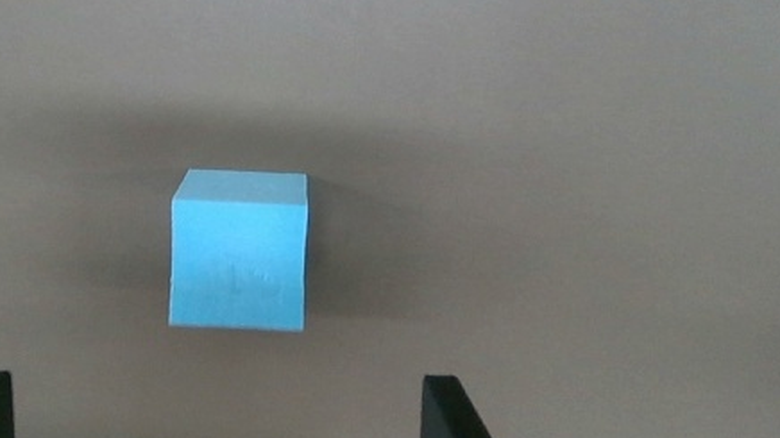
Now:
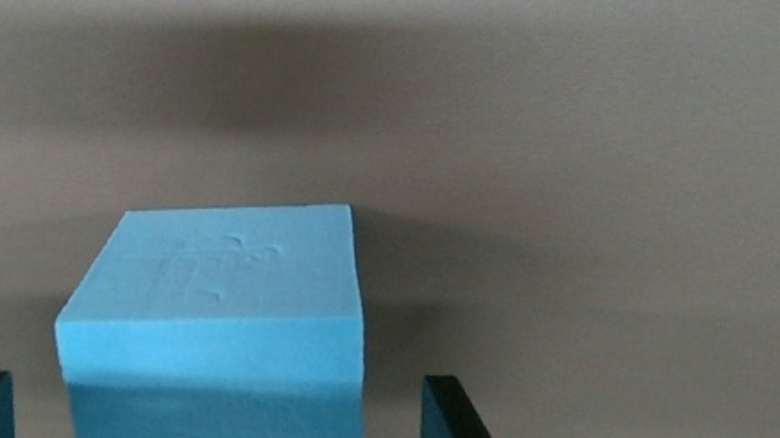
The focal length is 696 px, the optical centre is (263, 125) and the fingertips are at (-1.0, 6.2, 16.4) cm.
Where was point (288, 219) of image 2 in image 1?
[274, 176]
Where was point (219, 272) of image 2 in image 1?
[242, 190]
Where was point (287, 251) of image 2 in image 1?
[274, 185]
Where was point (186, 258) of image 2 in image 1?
[226, 185]
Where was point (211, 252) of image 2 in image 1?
[238, 184]
